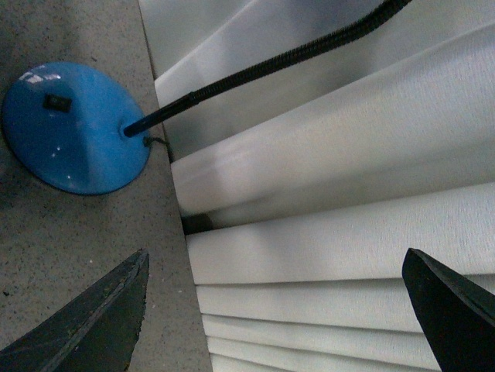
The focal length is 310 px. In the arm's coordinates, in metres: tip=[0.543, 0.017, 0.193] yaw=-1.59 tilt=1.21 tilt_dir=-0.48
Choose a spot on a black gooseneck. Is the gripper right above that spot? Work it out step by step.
Black gooseneck: at (294, 50)
Going straight down, the gripper lands at: (9, 305)
Offset right in the picture ≈ 0.040 m
Offset up in the picture ≈ 0.143 m
Picture right, in the arm's axes = (cos(yaw), sin(yaw)) = (cos(-1.59), sin(-1.59)) = (-0.019, -1.000)
Picture up, in the arm's axes = (-sin(yaw), cos(yaw)) = (1.000, -0.019)
Move = offset right * picture right + offset up * picture up = 0.040 * (-0.019, -1.000) + 0.143 * (1.000, -0.019) = (0.142, -0.043) m
New position = tip + move = (0.543, 0.017) + (0.142, -0.043) = (0.685, -0.026) m
Distance to move = sqrt(0.142^2 + (-0.043)^2) = 0.148 m
Lined up (within 0.02 m)? 0.148 >= 0.02, so no
